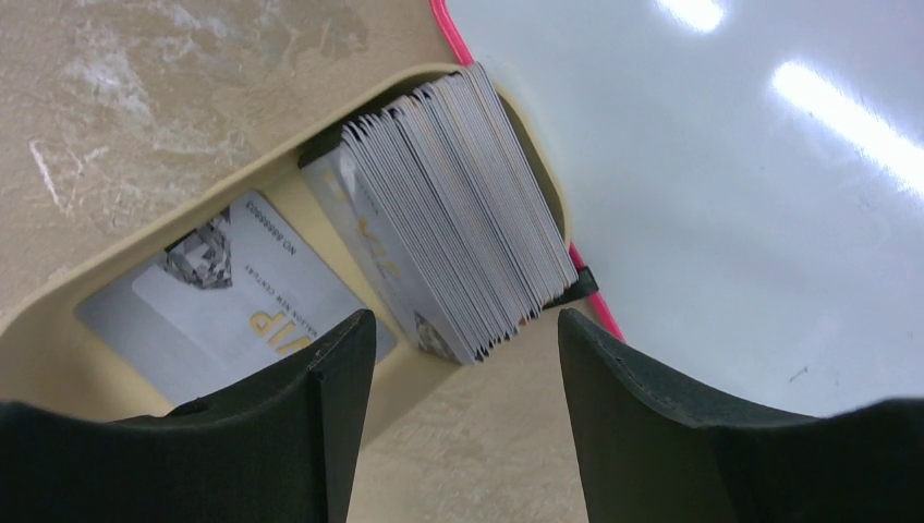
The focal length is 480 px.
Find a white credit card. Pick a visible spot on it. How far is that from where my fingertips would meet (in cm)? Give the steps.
Where the fingertips would meet: pixel (465, 317), depth: about 15.0 cm
White credit card: pixel (229, 302), depth: about 17.5 cm
Forward = object depth - fingertip depth = 17.5 - 15.0 = 2.5 cm
Right of the fingertips: about -8.8 cm
Down from the fingertips: about -0.3 cm
Straight-line distance = sqrt(forward^2 + right^2 + down^2) = sqrt(2.5^2 + (-8.8)^2 + (-0.3)^2) = 9.2 cm
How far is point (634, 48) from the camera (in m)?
0.171
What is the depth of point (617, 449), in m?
0.090
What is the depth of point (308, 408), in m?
0.087
